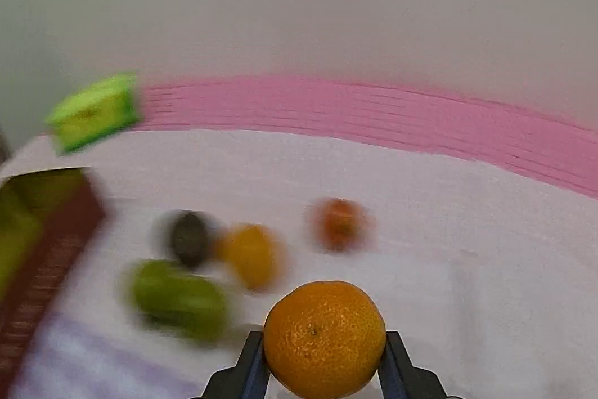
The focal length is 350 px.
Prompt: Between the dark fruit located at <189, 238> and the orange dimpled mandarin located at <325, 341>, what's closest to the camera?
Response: The orange dimpled mandarin is closer.

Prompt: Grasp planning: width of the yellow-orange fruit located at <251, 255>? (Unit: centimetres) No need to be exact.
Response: Something like 4 cm.

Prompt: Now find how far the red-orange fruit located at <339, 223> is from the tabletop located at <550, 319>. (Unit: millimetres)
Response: They're about 142 mm apart.

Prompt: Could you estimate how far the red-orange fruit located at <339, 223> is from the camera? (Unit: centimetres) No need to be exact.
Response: 21 cm from the camera.

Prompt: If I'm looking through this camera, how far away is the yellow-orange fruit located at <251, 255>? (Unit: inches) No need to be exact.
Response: Looks like 8 in.

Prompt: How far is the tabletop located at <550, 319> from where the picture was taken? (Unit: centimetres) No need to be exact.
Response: Close to 17 cm.

